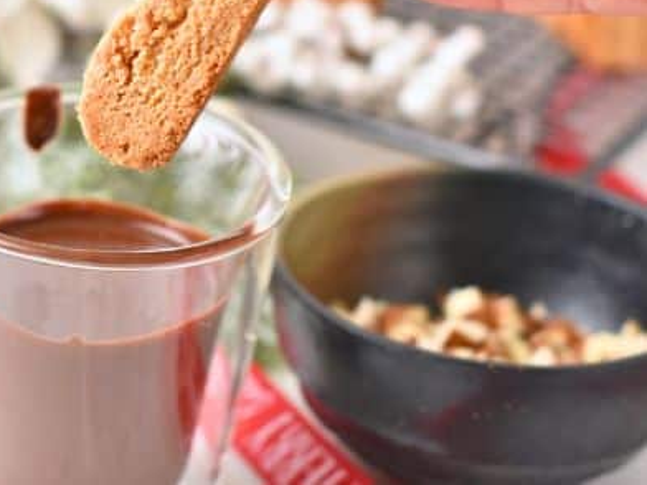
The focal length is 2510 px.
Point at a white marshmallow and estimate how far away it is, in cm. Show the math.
Position in the image: (428, 93)
Opposite edges: (408, 117), (449, 68)
Span in the image = √((449 - 408)² + (117 - 68)²) = 64 px
Actual span ≈ 1.6 cm
Depth = focal length · actual span / span in the image = 2510 · 1.6 / 64 = 62.8 cm
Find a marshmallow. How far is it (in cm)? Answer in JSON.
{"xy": [309, 15], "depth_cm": 66.3}
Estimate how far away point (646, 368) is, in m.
0.50
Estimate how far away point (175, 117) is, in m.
0.47
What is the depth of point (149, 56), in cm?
46.3
